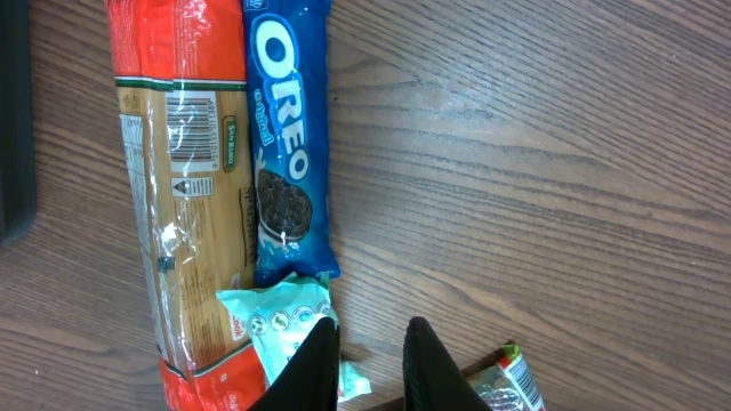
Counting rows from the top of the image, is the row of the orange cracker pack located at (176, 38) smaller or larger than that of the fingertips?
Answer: Smaller.
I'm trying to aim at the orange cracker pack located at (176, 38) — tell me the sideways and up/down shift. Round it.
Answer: Left 10 centimetres, up 7 centimetres.
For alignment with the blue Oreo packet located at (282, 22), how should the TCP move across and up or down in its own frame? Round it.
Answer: Left 4 centimetres, up 7 centimetres.
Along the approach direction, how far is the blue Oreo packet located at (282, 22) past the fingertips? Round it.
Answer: 15 centimetres.
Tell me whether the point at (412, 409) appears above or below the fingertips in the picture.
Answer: Below.
